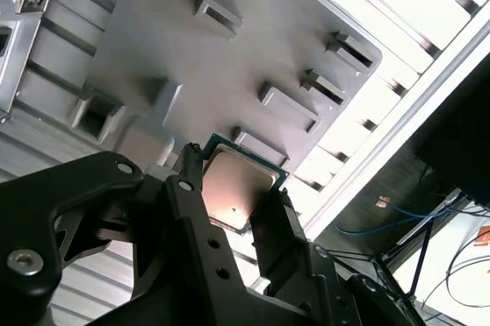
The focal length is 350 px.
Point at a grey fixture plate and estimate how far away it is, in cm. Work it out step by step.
Pixel: (157, 39)
Edges: (100, 45), (354, 95)
Size in the image = sqrt((354 - 100)^2 + (95 - 45)^2) = 259 px
Actual size: about 23.1 cm
Depth = focal length * actual size / size in the image = 350 * 23.1 / 259 = 31.2 cm
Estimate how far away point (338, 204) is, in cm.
38.4
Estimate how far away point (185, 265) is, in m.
0.084
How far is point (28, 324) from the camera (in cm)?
6.4
